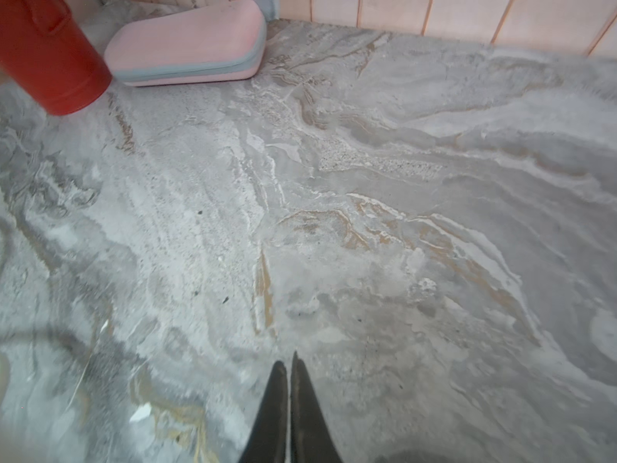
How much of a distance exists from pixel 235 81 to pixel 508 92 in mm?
250

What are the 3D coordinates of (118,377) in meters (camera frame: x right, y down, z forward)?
(-0.118, 0.085, 0.153)

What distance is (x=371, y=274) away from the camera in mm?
166

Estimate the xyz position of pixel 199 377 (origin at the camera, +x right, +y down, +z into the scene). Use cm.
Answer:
(-6.5, 8.0, 14.9)

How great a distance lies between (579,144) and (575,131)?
0.01m

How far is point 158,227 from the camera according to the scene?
0.20 m

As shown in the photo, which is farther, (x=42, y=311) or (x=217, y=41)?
(x=217, y=41)

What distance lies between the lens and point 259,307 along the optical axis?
16.3cm

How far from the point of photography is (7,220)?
22.4cm

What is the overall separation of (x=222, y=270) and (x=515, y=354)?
17.3cm

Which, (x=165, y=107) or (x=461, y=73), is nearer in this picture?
(x=461, y=73)

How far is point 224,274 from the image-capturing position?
0.18 m

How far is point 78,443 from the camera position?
5.49 inches

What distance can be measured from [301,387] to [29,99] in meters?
0.48

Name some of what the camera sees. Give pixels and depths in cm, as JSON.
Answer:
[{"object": "pink case", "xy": [187, 44], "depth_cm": 24.9}]

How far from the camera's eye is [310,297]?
163mm

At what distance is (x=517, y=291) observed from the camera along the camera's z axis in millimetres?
153
